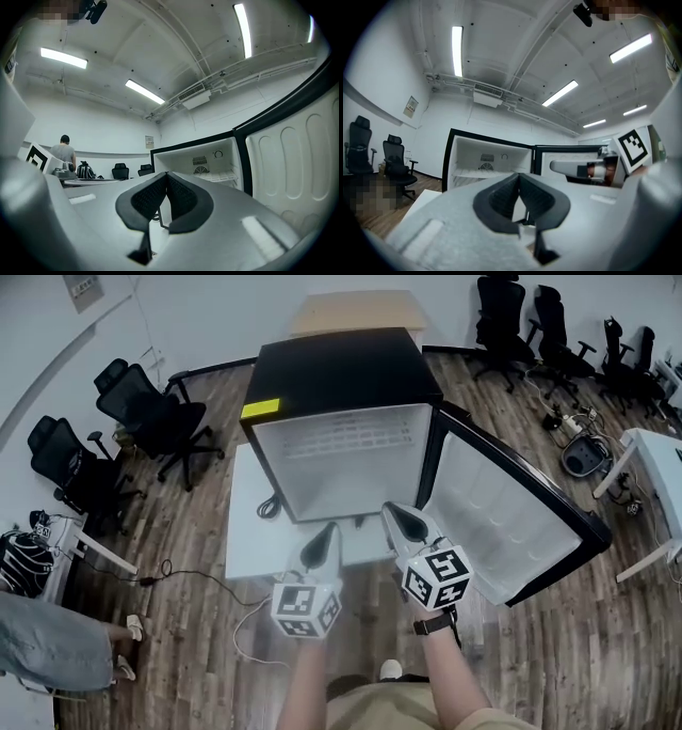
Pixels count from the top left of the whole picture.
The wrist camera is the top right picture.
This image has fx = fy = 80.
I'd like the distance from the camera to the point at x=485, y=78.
It's about 227.3cm away.
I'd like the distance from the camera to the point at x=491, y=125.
It's about 285.4cm away.
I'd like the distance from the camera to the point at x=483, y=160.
It's about 49.0cm away.
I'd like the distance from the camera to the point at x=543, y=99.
It's about 315.0cm away.
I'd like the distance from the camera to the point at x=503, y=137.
It's about 295.3cm away.
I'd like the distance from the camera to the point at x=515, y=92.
It's about 295.3cm away.
